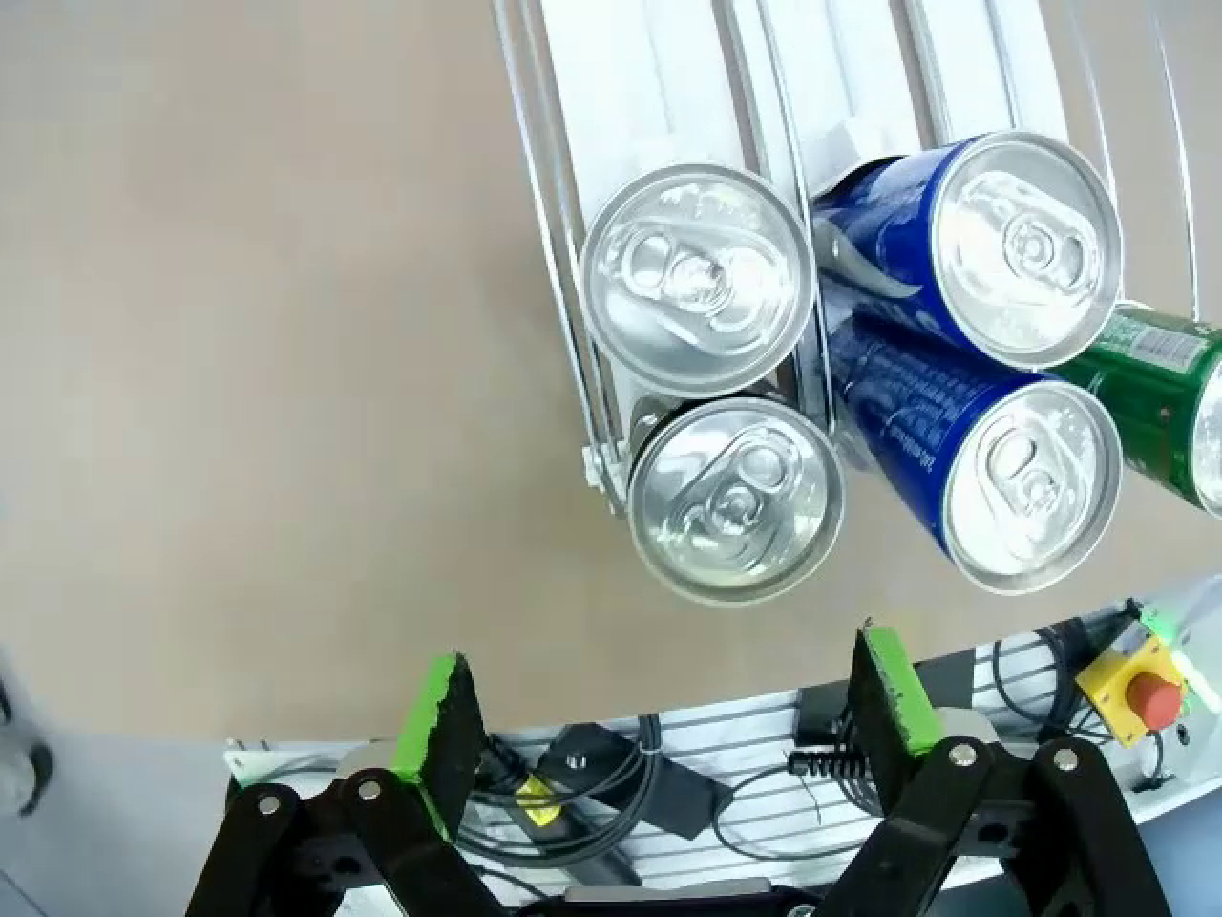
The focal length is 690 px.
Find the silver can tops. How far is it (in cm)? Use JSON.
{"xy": [736, 497], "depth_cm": 16.1}
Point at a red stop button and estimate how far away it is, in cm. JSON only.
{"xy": [1144, 698], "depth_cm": 38.2}
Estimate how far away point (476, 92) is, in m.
0.246
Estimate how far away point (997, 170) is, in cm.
12.1
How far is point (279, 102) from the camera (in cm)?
24.9
